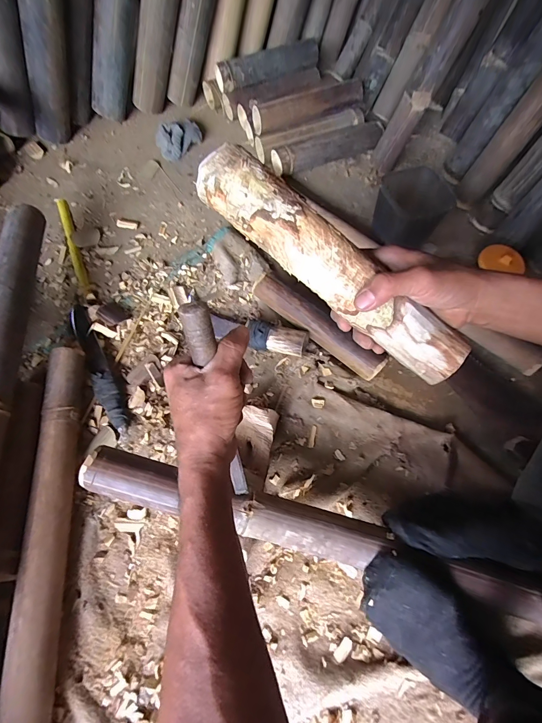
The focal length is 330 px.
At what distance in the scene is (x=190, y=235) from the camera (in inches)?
27.83

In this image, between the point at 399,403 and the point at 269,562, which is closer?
the point at 269,562

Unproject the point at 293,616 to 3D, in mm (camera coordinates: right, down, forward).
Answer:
(30, 344, 448)

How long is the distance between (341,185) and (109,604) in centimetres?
89.0

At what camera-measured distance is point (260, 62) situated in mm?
794

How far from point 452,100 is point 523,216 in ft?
1.544

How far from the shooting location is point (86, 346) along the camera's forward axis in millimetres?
582

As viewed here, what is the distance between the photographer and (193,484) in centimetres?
25.4

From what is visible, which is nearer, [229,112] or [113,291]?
[113,291]

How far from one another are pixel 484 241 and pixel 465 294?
53.0 cm

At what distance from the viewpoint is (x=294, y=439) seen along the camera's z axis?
54.6 centimetres

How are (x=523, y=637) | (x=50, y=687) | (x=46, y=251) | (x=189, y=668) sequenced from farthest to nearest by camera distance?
1. (x=46, y=251)
2. (x=523, y=637)
3. (x=50, y=687)
4. (x=189, y=668)

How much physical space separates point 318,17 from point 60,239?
86.4cm

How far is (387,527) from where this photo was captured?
440 millimetres

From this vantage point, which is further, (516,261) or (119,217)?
(119,217)

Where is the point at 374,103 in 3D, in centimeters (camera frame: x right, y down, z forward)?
(26.5, -66.2, 85.1)

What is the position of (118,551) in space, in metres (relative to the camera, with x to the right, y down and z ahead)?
(-0.217, 0.269, 0.471)

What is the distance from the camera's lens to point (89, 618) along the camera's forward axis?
43.4cm

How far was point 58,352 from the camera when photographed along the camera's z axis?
20.60 inches

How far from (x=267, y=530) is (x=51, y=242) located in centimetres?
70.3

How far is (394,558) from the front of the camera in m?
0.391

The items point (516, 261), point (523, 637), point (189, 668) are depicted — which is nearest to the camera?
point (189, 668)

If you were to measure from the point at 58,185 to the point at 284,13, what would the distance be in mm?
691
